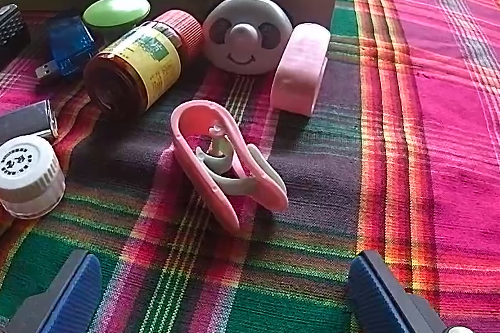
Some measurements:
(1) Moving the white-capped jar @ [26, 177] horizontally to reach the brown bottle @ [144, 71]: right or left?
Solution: right
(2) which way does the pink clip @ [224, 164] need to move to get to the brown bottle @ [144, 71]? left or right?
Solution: left
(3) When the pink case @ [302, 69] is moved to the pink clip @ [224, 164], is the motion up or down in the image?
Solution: down
